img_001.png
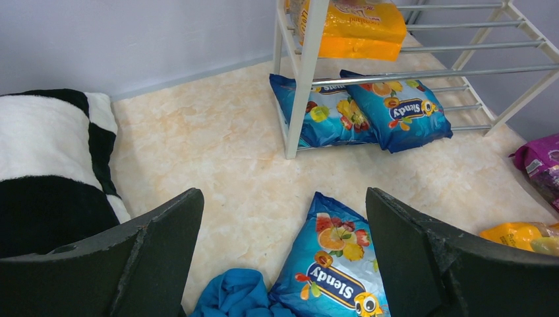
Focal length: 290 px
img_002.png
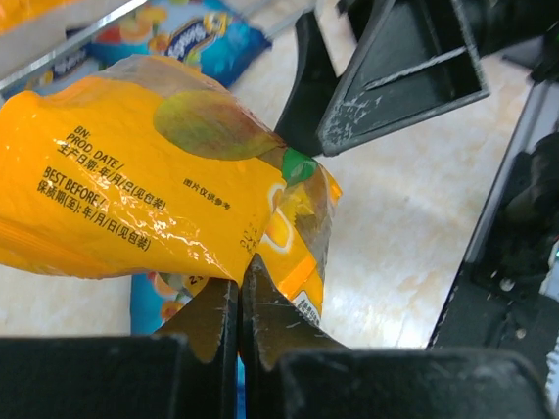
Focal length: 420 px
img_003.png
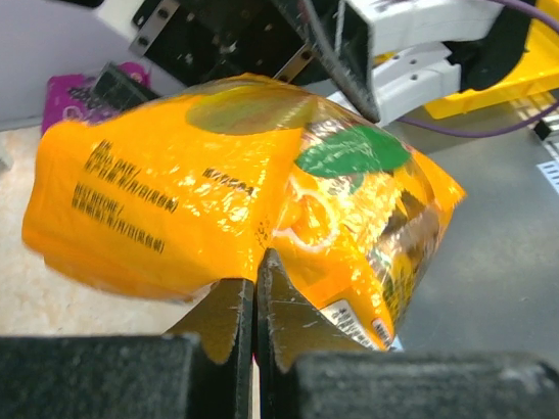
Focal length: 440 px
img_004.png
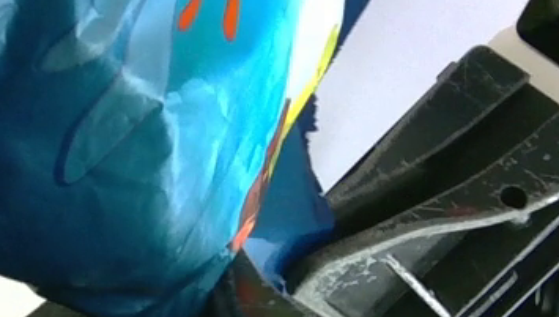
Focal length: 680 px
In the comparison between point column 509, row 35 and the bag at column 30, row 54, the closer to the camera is the bag at column 30, row 54.
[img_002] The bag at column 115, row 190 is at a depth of 0.10 m.
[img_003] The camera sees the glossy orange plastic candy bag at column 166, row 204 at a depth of 0.12 m.
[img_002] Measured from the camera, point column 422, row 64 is 0.20 m away.
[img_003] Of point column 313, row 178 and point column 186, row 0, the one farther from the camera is point column 186, row 0.
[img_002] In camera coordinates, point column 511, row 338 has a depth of 0.47 m.
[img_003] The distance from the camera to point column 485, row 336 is 0.56 m.
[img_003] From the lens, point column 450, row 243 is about 0.63 m away.
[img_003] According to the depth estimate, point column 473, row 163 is 0.72 m from the camera.
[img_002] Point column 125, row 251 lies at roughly 0.11 m from the camera.
